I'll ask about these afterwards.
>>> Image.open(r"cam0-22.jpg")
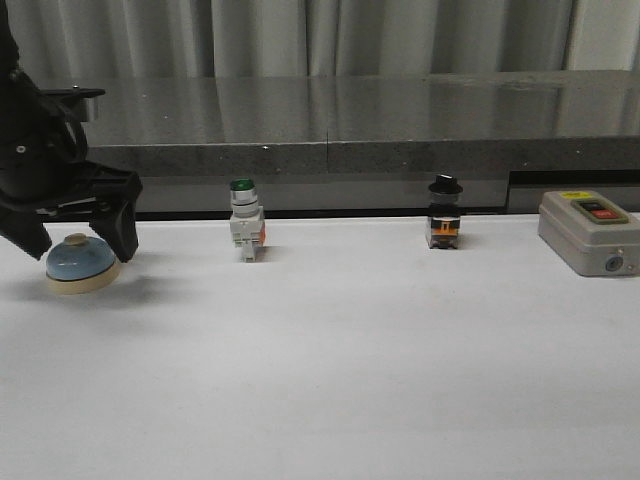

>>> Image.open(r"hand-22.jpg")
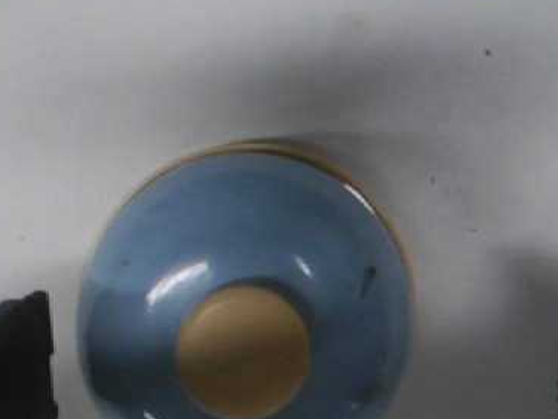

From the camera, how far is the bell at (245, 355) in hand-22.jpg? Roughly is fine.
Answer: 0.11 m or so.
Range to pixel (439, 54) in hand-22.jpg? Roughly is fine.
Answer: I'd estimate 0.16 m.
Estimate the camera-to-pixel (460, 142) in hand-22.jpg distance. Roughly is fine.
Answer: Depth: 0.16 m.
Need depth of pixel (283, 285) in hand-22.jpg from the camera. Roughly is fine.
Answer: It's 0.12 m away.
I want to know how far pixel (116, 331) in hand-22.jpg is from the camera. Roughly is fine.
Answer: It's 0.12 m away.
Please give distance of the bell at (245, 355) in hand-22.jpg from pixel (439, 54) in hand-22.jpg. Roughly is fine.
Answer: My estimate is 0.08 m.
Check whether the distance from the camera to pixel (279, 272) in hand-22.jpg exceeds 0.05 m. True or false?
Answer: true
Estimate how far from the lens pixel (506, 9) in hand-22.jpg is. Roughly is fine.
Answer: Close to 0.16 m.
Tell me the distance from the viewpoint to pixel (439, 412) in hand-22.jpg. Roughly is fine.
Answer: Estimated at 0.16 m.
